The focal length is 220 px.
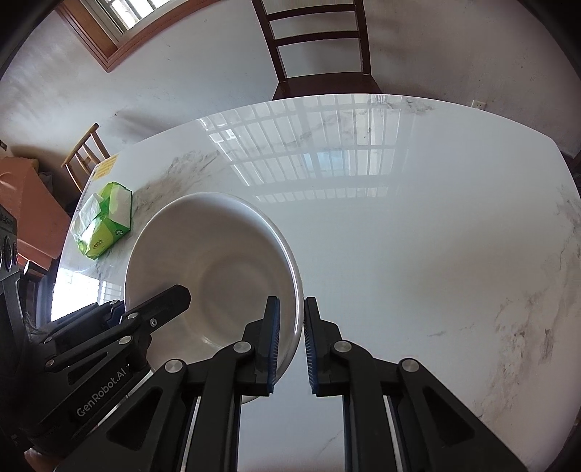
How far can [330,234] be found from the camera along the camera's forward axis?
0.228 metres

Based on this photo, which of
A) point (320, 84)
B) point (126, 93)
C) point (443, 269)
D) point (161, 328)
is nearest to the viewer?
point (161, 328)

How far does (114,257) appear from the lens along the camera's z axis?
1.037ft

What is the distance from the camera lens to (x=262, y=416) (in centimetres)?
18.0

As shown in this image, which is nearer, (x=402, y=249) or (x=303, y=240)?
(x=402, y=249)

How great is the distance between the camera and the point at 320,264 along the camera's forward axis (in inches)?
8.67

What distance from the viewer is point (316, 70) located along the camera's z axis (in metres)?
0.697

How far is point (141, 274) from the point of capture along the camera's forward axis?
0.409 ft

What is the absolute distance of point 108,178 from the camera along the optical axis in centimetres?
43.5

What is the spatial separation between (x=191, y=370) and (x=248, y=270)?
95mm

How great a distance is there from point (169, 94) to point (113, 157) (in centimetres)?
57.1

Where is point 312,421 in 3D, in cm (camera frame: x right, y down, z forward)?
(2.2, 17.0, 16.7)

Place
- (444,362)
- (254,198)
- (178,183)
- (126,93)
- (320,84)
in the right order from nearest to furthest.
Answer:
(444,362) → (254,198) → (178,183) → (320,84) → (126,93)

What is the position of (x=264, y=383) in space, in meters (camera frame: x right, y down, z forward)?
(-0.008, 0.046, 0.064)

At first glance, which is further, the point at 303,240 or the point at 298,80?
the point at 298,80

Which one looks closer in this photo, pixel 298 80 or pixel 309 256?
pixel 309 256

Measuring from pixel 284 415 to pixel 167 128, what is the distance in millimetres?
1362

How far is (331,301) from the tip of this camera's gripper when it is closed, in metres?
0.087

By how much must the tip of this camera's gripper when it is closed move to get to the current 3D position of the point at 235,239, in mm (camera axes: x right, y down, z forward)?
(-37, -41, 19)

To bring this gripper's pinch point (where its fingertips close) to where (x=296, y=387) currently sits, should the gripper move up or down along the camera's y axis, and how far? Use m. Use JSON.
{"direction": "down", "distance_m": 0.099}

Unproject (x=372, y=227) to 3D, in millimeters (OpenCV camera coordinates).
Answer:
(85, -19, 219)

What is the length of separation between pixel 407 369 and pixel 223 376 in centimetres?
6.4

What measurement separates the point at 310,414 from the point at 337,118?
0.372 meters

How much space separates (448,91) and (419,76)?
172mm

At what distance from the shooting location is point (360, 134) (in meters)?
0.264

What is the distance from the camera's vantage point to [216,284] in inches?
6.39

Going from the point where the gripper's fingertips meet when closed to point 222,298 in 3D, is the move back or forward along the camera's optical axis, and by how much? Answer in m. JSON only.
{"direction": "forward", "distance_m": 0.032}
